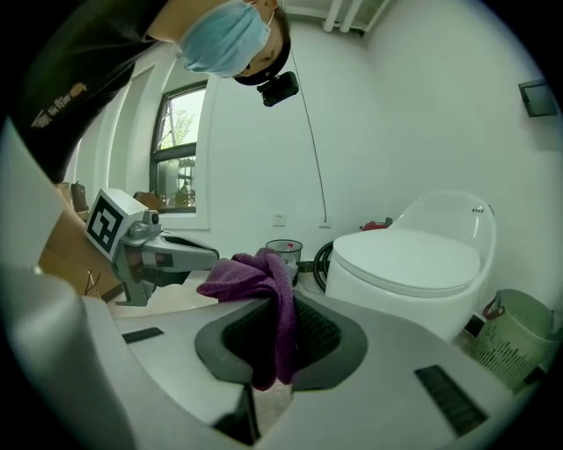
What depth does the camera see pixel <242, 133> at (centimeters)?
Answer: 81.0
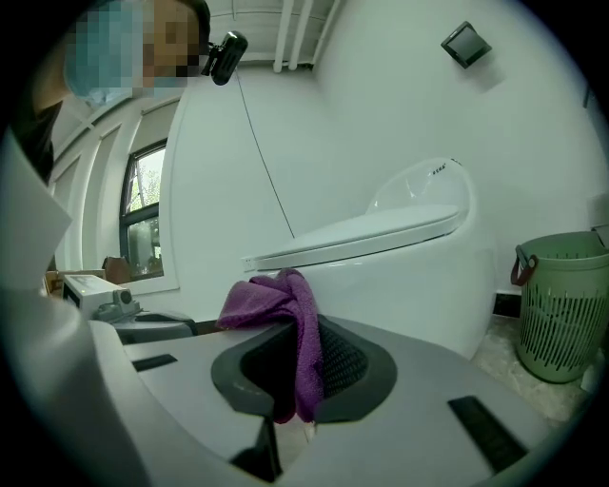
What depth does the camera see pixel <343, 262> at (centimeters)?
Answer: 12.6
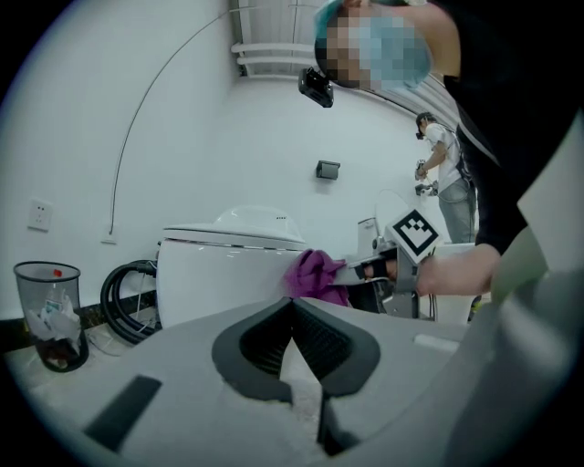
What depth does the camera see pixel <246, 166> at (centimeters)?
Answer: 105.2
